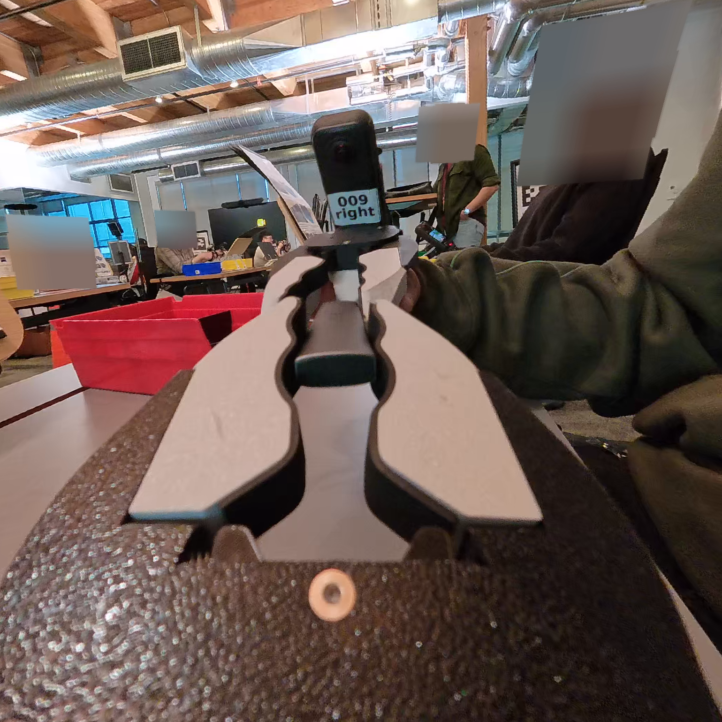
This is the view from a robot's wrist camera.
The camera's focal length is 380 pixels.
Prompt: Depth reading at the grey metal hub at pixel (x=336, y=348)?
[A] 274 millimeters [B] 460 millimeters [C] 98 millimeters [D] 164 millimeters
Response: C

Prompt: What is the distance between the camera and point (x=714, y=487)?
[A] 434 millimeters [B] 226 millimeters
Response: B

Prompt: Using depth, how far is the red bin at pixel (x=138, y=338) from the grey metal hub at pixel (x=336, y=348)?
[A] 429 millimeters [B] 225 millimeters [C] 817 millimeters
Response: A

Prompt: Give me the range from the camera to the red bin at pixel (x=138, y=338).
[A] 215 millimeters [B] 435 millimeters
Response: B

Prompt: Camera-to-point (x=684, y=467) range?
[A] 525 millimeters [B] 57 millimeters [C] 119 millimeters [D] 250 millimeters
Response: D

